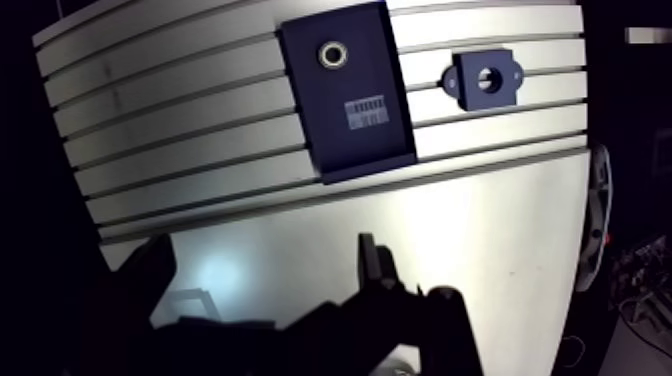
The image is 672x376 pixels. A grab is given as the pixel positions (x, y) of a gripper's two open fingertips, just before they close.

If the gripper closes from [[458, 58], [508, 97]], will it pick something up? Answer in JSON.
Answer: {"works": false, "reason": "too_narrow"}

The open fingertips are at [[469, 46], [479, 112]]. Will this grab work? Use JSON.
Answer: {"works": true}

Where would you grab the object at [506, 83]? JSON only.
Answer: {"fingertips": [[480, 44], [488, 111]]}

